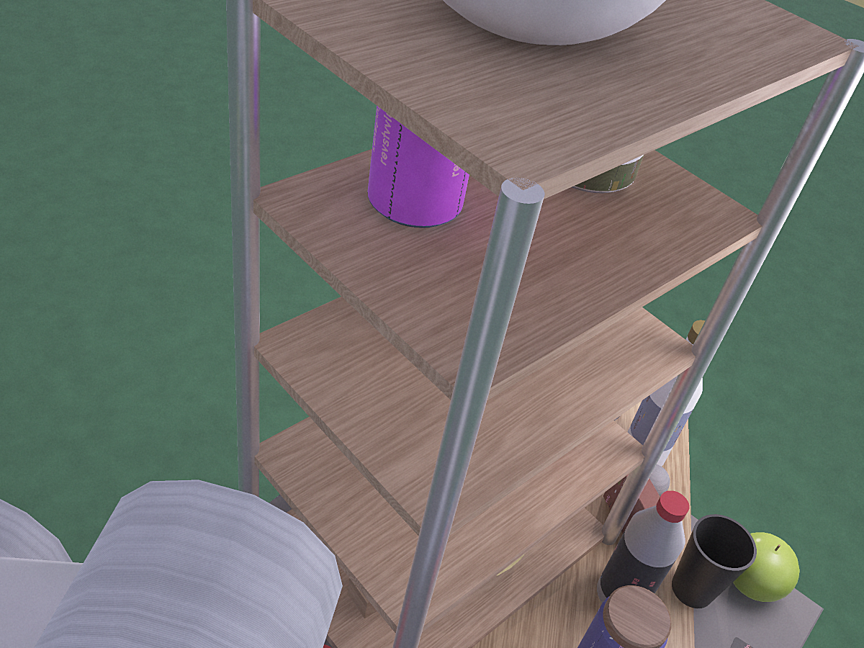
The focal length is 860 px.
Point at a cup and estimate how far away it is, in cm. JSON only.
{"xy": [723, 549], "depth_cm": 98.2}
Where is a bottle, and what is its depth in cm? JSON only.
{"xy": [646, 546], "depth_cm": 88.2}
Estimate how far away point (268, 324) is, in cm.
228.3
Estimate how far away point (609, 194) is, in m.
0.709
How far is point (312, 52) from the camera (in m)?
0.506
